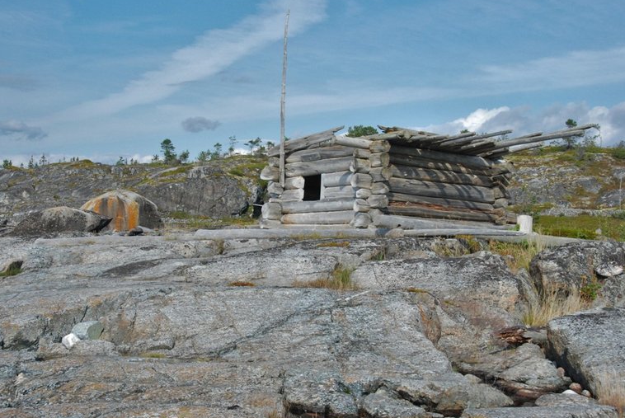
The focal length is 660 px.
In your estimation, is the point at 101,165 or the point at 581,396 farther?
the point at 101,165

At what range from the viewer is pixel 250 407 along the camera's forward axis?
6.69 m

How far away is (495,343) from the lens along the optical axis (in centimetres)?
990

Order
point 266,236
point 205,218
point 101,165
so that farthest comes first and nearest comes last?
point 101,165
point 205,218
point 266,236

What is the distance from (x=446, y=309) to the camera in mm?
10325

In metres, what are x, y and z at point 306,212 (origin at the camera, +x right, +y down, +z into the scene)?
(-0.18, 0.10, 19.58)

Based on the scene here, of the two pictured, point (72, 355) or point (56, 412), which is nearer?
point (56, 412)

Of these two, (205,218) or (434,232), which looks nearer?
(434,232)

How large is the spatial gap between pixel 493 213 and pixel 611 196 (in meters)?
30.2

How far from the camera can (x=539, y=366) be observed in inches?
346

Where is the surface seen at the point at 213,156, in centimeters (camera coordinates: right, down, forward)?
(-839, -449, 5651)

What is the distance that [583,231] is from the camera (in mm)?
20087

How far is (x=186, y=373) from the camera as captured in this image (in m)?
7.58

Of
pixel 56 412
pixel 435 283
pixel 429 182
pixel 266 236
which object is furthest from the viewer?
pixel 429 182

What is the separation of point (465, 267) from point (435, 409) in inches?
176

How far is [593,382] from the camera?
8.05 meters

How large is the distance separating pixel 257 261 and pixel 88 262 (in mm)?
3729

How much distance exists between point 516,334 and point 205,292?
473 centimetres

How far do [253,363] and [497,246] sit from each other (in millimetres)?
8500

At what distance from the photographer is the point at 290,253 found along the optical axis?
1255 cm

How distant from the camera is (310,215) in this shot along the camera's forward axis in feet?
63.6

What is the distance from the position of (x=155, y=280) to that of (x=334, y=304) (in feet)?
11.6

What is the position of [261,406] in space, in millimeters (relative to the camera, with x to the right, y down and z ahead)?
(-518, 2015, 6777)
